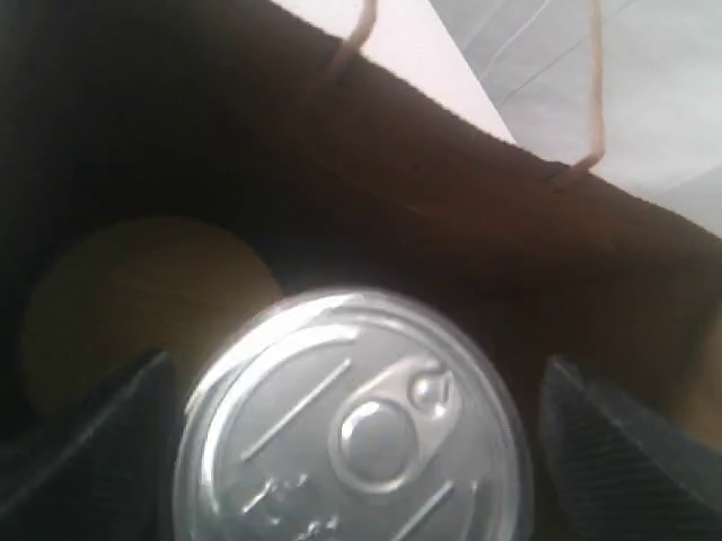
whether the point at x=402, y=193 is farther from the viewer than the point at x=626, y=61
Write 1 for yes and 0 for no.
0
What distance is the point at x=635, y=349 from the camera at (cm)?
around 19.1 cm
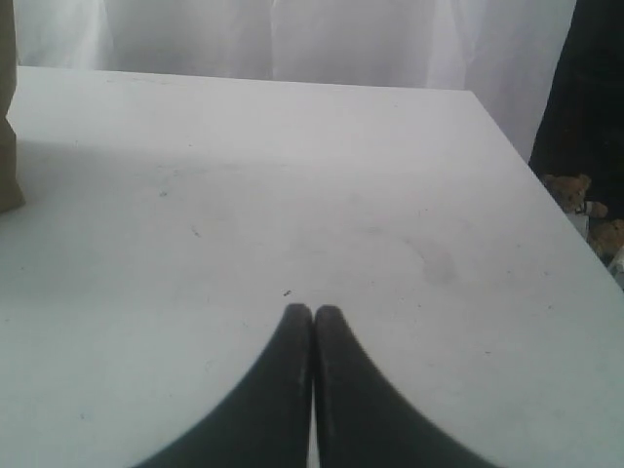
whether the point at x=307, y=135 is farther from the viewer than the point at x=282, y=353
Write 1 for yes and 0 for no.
1
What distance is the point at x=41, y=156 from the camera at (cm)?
around 50.2 cm
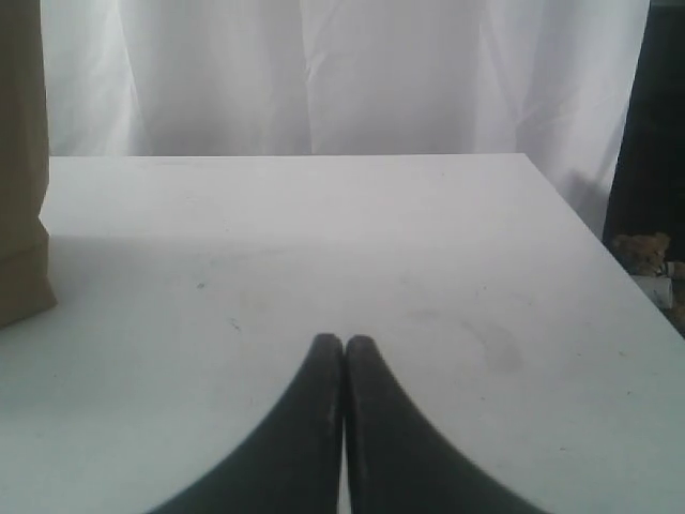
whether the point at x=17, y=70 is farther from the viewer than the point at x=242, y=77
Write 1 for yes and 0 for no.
0
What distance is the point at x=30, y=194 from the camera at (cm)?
around 39.4 cm
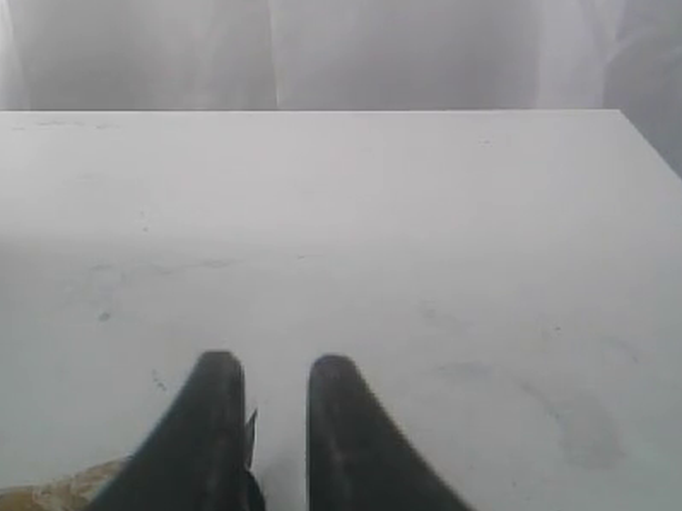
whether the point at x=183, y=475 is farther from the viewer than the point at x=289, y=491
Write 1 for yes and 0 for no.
0
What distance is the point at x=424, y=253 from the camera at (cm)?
around 54.5 cm
